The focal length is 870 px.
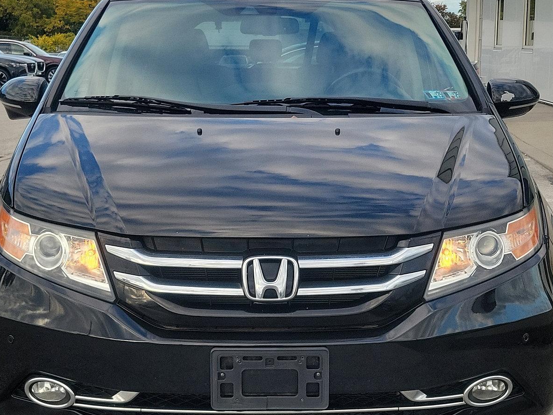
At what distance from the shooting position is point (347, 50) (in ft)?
12.0

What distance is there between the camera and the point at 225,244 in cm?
240

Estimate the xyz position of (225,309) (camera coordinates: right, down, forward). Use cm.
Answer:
(-14, 28, 238)

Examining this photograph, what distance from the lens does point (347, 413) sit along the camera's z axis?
2.41 m

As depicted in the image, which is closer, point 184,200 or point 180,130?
point 184,200

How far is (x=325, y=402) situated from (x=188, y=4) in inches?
84.8

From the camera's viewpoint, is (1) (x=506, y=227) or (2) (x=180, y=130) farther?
(2) (x=180, y=130)

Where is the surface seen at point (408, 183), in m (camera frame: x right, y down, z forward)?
(0.40, -0.07, 2.65)

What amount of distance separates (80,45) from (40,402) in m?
1.74

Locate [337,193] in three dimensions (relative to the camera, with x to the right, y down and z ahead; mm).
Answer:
(181, -43, 2588)

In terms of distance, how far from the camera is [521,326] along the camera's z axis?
248 centimetres

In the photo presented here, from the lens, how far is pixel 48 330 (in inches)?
94.7

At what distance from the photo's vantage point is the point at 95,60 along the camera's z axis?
142 inches

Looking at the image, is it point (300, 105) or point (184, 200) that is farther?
point (300, 105)

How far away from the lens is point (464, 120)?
322 cm

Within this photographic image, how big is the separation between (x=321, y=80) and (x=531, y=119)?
42.1 ft

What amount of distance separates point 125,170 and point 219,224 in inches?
17.9

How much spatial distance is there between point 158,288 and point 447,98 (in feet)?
5.26

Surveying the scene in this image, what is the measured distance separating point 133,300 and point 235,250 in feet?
1.03

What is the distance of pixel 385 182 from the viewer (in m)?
2.65

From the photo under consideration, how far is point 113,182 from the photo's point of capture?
2648 mm
